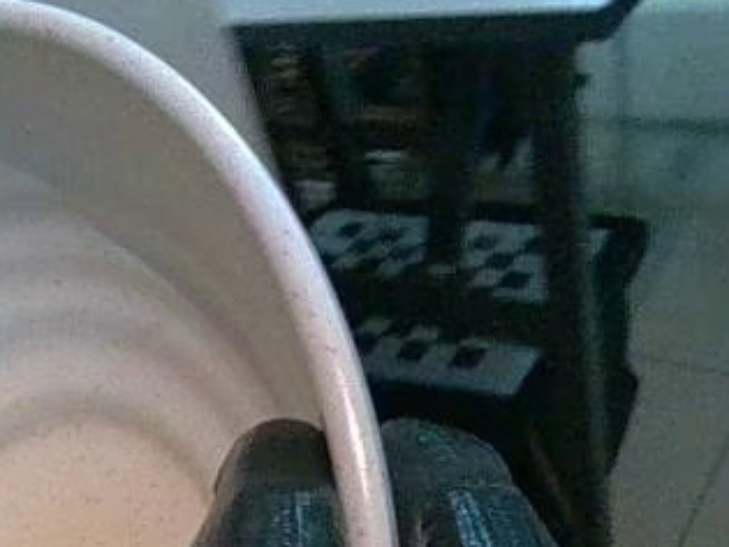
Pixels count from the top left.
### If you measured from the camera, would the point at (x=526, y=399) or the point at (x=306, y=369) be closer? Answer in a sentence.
Checking the point at (x=526, y=399) against the point at (x=306, y=369), the one with less depth is the point at (x=306, y=369).

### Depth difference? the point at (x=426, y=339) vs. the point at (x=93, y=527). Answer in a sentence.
Taking the point at (x=93, y=527) as the reference, the point at (x=426, y=339) is farther away by 84.9 cm.

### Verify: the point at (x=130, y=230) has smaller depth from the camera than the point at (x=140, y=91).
No

